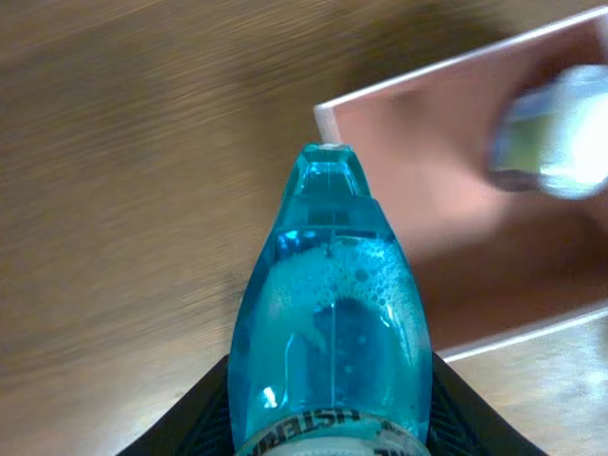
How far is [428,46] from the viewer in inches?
13.14

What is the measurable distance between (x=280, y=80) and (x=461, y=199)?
0.186 m

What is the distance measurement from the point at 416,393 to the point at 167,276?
13.74 inches

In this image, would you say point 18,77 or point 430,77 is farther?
point 18,77

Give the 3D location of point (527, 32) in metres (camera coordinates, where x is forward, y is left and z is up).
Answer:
(0.325, -0.185, 0.162)

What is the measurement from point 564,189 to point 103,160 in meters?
0.366

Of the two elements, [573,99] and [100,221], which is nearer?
[573,99]

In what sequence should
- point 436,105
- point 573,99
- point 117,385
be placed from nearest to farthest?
point 573,99, point 436,105, point 117,385

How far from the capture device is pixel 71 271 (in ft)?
1.293

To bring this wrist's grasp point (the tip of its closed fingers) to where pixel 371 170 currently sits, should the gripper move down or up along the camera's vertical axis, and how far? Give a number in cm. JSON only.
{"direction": "up", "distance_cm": 8.4}

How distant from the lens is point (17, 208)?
0.390 metres

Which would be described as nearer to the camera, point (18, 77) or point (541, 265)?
point (541, 265)

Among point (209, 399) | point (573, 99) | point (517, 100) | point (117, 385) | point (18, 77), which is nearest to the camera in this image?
point (209, 399)

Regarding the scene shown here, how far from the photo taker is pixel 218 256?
0.378 m

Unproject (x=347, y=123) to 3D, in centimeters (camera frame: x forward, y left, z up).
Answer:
(34.7, -3.8, 8.8)

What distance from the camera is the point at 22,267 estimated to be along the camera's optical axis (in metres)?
0.398

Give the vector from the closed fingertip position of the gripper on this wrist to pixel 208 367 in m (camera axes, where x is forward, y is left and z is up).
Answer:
(0.301, 0.096, -0.099)

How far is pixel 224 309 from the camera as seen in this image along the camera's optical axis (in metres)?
0.386

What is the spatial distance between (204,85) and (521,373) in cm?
38.6

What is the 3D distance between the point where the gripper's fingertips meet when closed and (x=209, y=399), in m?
0.032

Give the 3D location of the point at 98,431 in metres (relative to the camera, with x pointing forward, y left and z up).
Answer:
(0.417, 0.202, -0.201)

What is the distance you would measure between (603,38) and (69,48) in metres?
0.410

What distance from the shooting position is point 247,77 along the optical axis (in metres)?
0.352

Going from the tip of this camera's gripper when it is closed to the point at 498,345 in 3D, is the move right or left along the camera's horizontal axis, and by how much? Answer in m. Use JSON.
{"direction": "right", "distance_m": 0.127}

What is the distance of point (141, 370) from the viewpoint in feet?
1.322

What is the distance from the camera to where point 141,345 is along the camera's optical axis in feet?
1.309

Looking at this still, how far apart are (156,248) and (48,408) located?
0.199m
